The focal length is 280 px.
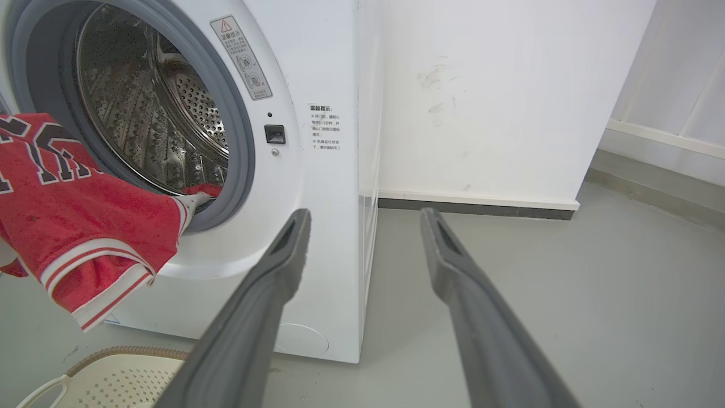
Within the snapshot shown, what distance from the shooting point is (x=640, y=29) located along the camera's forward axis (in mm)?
625

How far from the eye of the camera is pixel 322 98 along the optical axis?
27.2 cm

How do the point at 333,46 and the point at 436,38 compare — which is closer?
the point at 333,46

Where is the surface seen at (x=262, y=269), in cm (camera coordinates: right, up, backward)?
(-2.8, -2.0, -8.1)

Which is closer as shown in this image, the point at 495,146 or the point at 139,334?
the point at 139,334

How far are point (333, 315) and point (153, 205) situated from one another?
30.4 cm

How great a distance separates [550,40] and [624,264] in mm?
661

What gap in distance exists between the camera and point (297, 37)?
247 mm

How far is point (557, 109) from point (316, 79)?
0.793m

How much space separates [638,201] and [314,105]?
136.0cm

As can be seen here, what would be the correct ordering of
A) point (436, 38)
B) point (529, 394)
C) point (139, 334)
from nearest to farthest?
point (529, 394)
point (139, 334)
point (436, 38)

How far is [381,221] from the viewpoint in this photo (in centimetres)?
97.0

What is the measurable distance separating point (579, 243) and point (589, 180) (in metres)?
0.491

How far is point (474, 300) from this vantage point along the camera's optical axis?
0.071 meters

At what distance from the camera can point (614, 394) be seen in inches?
19.38

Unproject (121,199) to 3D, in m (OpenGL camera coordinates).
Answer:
(-0.262, 0.001, -0.299)

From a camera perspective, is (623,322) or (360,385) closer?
(360,385)

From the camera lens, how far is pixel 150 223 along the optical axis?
0.324 meters

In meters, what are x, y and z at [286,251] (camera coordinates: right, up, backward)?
(-0.023, -0.016, -0.088)

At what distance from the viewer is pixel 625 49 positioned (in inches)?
25.94

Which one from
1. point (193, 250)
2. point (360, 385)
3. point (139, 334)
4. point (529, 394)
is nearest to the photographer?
point (529, 394)

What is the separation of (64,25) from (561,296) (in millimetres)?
1067

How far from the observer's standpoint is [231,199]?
376 mm
